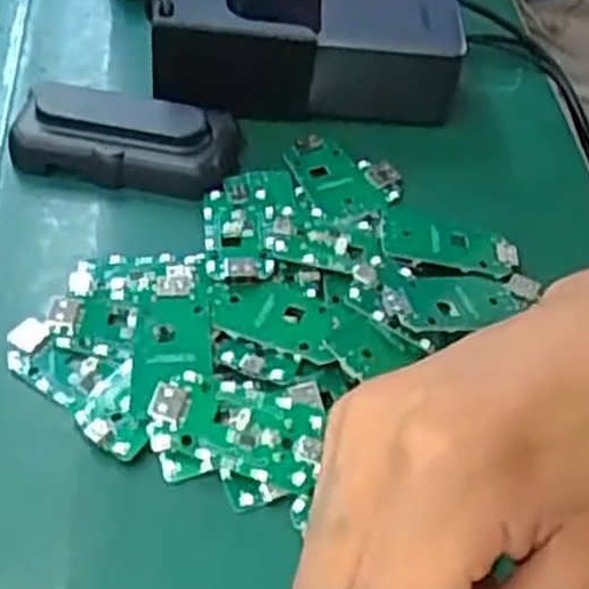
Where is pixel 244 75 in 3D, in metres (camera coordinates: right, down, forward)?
(-0.025, -0.110, 0.444)

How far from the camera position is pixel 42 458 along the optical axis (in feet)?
1.126

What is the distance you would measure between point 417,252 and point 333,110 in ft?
0.355

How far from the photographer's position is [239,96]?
1.485ft

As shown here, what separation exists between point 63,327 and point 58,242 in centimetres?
5.3

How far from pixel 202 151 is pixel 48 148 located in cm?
7.5

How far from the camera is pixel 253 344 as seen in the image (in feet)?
1.198

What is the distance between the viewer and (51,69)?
19.02 inches

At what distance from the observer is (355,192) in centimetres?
42.7

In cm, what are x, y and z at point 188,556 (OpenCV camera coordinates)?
(-3.7, 9.1, 32.4)

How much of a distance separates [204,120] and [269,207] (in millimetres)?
55

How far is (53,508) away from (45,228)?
0.139 m

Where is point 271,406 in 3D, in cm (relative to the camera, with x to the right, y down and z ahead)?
(-0.9, 4.2, 34.4)

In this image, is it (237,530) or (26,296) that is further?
(26,296)

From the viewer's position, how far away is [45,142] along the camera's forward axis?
1.412 ft

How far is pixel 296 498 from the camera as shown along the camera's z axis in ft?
1.080

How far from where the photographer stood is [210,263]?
387mm

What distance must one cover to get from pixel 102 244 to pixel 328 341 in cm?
11.9

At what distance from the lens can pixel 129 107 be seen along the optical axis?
1.422ft

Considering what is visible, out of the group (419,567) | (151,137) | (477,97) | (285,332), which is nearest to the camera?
(419,567)

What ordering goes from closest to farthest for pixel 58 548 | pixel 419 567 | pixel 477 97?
1. pixel 419 567
2. pixel 58 548
3. pixel 477 97

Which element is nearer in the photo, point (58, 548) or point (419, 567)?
point (419, 567)

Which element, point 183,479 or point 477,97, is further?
point 477,97
